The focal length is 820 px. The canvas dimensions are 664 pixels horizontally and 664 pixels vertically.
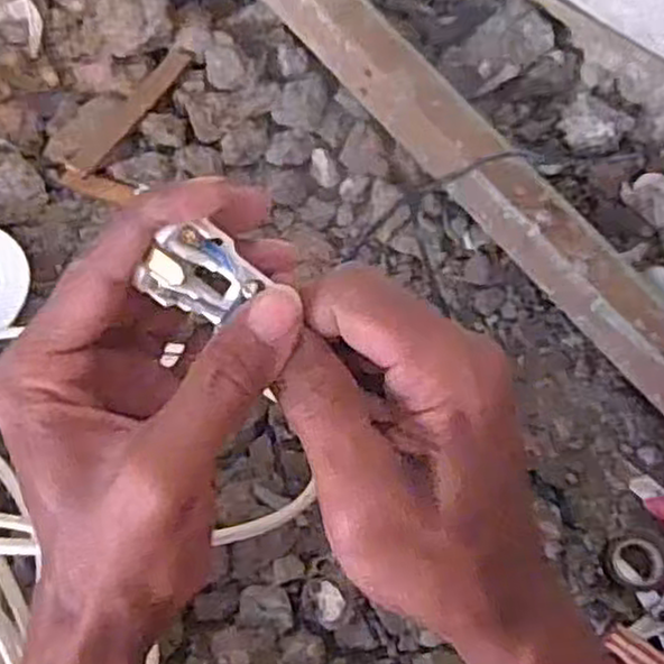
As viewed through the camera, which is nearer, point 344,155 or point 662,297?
point 662,297

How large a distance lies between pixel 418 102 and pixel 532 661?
0.607m

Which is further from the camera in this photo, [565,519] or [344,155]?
[344,155]

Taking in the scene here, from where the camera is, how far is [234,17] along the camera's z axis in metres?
0.882

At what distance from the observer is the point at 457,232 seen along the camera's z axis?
0.792 metres

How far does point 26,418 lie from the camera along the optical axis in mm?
244

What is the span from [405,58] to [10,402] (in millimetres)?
623

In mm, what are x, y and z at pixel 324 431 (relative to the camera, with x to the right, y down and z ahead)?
(-3, 29, 232)

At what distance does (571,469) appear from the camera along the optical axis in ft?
2.372

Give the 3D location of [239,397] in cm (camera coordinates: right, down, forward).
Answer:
(-2.7, 2.0, 23.6)

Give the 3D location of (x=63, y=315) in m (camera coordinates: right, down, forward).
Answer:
(-0.081, -0.004, 0.245)

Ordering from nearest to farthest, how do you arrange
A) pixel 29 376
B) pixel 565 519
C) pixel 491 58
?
pixel 29 376 → pixel 565 519 → pixel 491 58

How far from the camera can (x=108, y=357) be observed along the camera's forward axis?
275mm

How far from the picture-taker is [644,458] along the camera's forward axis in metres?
0.727

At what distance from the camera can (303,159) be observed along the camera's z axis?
0.839 meters

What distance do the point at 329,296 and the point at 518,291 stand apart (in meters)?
0.575

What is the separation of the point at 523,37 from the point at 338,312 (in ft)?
2.155

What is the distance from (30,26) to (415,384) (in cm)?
79.7

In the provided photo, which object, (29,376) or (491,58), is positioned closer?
(29,376)

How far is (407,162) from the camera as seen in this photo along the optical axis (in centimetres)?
80.1

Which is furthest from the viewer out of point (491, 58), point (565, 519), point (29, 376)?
point (491, 58)

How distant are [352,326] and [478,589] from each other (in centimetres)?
8.2

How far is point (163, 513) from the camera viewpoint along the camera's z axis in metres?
0.227
